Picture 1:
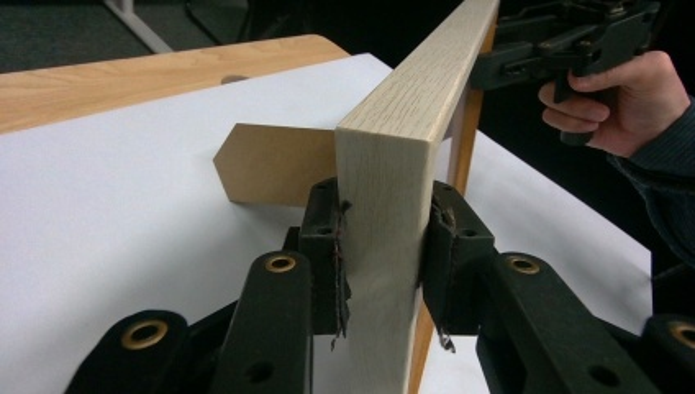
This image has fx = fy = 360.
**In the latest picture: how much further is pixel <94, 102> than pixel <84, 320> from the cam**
13.2 cm

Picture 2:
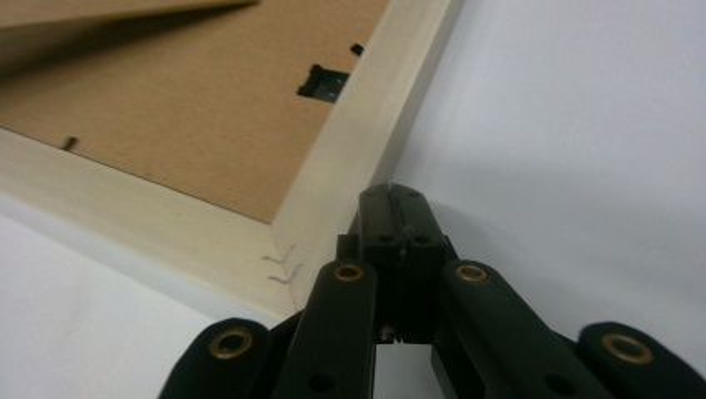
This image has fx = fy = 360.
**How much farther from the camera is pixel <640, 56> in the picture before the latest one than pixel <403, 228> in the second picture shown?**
16.7 cm

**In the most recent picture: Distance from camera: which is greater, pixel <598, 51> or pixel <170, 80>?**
Pixel <170, 80>

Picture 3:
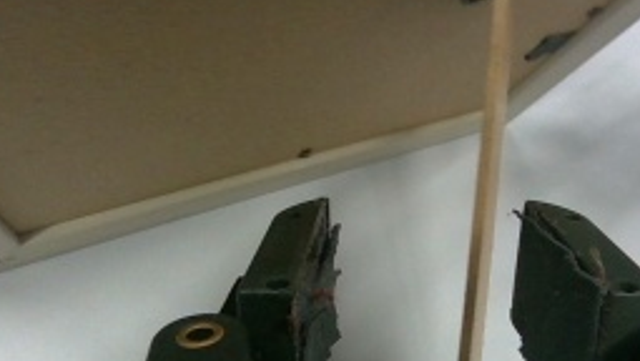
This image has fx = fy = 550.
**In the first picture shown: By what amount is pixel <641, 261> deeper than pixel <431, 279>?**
36.4 cm

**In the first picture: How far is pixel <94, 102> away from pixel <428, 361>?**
35.9 cm

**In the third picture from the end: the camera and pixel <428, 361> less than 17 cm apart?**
No

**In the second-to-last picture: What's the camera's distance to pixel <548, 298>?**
10.3 cm

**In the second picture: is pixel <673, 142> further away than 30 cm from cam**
No

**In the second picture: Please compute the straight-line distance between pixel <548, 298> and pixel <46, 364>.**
16.1 cm

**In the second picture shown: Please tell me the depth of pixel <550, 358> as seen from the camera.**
5.0 cm

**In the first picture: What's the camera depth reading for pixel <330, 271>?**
7.8 cm

